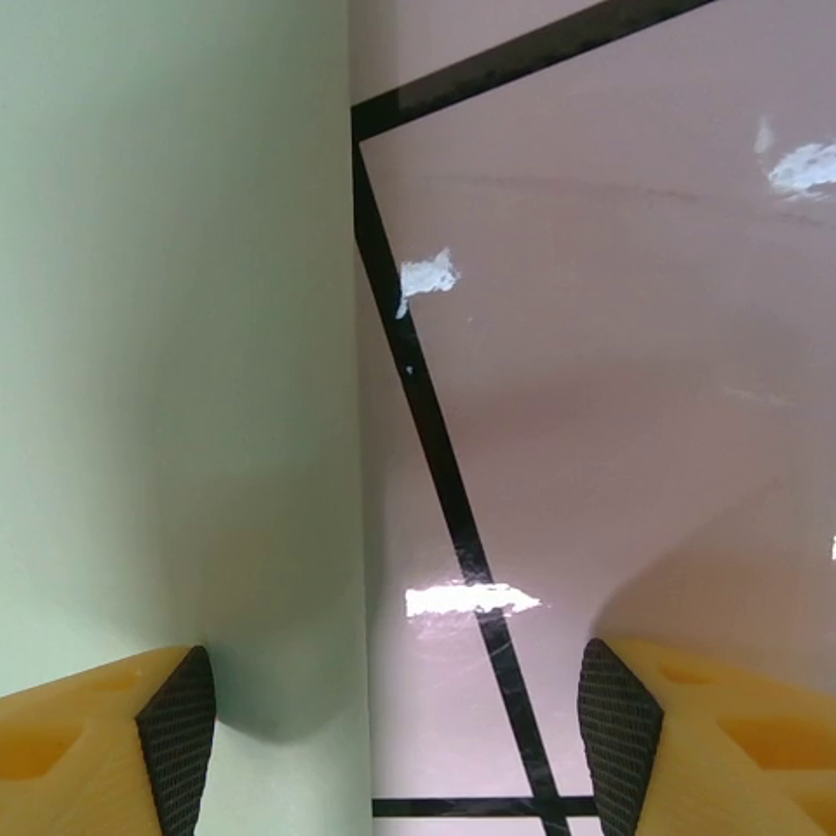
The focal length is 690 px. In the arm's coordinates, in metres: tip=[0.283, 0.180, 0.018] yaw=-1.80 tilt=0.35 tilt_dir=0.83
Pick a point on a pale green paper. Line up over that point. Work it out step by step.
Pale green paper: at (89, 195)
Where the gripper would land: (414, 642)
Error right in the image ≈ -0.038 m
Error up in the image ≈ 0.064 m
Image right, in the arm's axes = (cos(yaw), sin(yaw)) = (cos(-1.80), sin(-1.80)) = (-0.227, -0.974)
Image up, in the arm's axes = (-sin(yaw), cos(yaw)) = (0.974, -0.227)
Move = error right × image right + error up × image up = -0.038 × (-0.227, -0.974) + 0.064 × (0.974, -0.227) = (0.071, 0.022) m
Target = tip + move = (0.283, 0.180) + (0.071, 0.022) = (0.354, 0.202) m
Distance to move = √(0.071² + 0.022²) = 0.074 m
Lined up already (within 0.02 m)? 0.074 ≥ 0.02, so no
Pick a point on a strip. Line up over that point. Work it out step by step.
Strip: at (530, 51)
Where the gripper would land: (414, 642)
Error right in the image ≈ 0.015 m
Error up in the image ≈ 0.076 m
Image right, in the arm's axes = (cos(yaw), sin(yaw)) = (cos(-1.80), sin(-1.80)) = (-0.227, -0.974)
Image up, in the arm's axes = (-sin(yaw), cos(yaw)) = (0.974, -0.227)
Move = error right × image right + error up × image up = 0.015 × (-0.227, -0.974) + 0.076 × (0.974, -0.227) = (0.071, -0.032) m
Target = tip + move = (0.283, 0.180) + (0.071, -0.032) = (0.354, 0.148) m
Distance to move = √(0.071² + (-0.032)²) = 0.078 m
Lined up already (within 0.02 m)? 0.078 ≥ 0.02, so no
